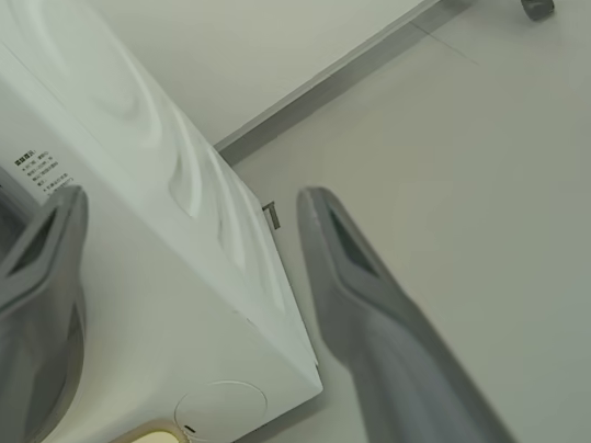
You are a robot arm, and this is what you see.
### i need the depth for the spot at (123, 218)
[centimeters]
Somewhere near 46.4 cm.

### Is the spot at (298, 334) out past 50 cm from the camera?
Yes.

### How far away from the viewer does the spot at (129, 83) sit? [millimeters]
699 mm.

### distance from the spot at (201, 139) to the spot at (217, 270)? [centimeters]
Close to 40.3 cm.

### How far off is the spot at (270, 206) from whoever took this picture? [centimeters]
Around 98.2 cm.

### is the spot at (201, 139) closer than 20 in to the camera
No.

